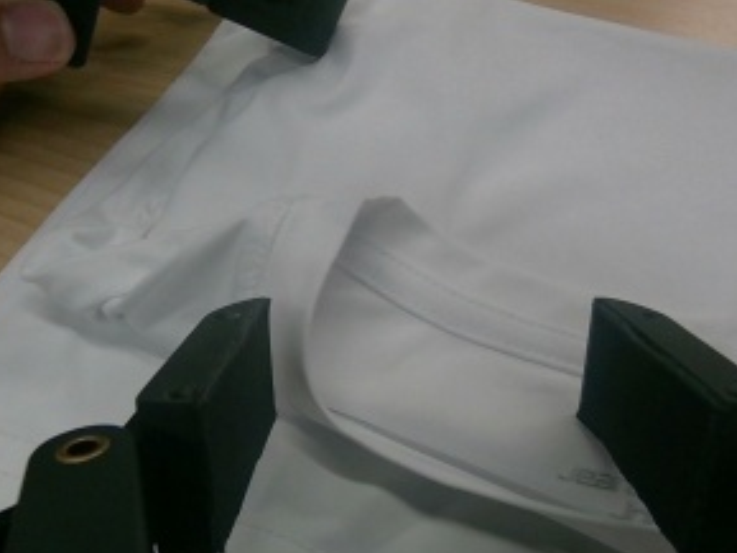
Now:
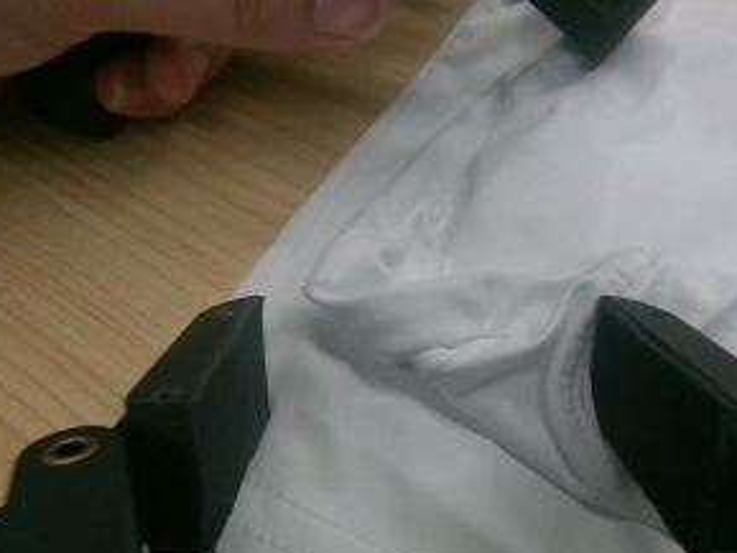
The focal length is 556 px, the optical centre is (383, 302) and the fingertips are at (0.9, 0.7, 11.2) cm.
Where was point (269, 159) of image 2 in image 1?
[40, 175]
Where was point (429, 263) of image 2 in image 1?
[138, 236]
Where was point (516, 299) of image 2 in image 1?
[191, 251]
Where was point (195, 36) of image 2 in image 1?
out of view
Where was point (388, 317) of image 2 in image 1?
[72, 278]
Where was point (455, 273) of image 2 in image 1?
[155, 240]
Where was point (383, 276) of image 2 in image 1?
[73, 249]
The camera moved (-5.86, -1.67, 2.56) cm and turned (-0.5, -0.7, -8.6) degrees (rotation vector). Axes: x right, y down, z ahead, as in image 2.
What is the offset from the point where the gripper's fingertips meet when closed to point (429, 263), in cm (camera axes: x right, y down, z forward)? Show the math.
In image 1: (138, 236)
Lens distortion: small
Corrected for the turn = (138, 236) rotated by (0.5, 0.7, 8.6) degrees = (159, 196)
Disparity in x = 159 - 429 = -270 px
Pixels from centre = 159 - 383 = -224 px
Depth = (focal length · move right - pixels from centre · move ahead) / disparity = (556 · (-5.86) - (-224) · 2.56) / (-270) = (-3258.16 - (-573.44)) / (-270) = -2684.72 / (-270) = 9.9 cm
Right of the camera = (x - centre x) · depth / focal length = (429 - 383) · 9.9 / 556 = 0.8 cm
Down from the camera = (y - centre y) · depth / focal length = (263 - 302) · 9.9 / 556 = -0.7 cm
Offset = (right, down, depth) - fingertips = (0.8, -0.7, 9.9) - (0.9, 0.7, 11.2) = (-0.1, -1.4, -1.3) cm
Between the fingers? maybe
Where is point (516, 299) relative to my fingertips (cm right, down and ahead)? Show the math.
In image 1: (191, 251)
Lens distortion: small
Corrected for the turn = (191, 251) rotated by (0.5, 0.7, 8.6) degrees = (208, 219)
Disparity in x = 208 - 516 = -308 px
Pixels from centre = 208 - 383 = -175 px
Depth = (focal length · move right - pixels from centre · move ahead) / disparity = (556 · (-5.86) - (-175) · 2.56) / (-308) = (-3258.16 - (-448)) / (-308) = -2810.16 / (-308) = 9.1 cm
Right of the camera = (x - centre x) · depth / focal length = (516 - 383) · 9.1 / 556 = 2.2 cm
Down from the camera = (y - centre y) · depth / focal length = (299 - 302) · 9.1 / 556 = 0.0 cm
Offset = (right, down, depth) - fingertips = (2.2, 0.0, 9.1) - (0.9, 0.7, 11.2) = (1.3, -0.7, -2.1) cm
Between the fingers? maybe
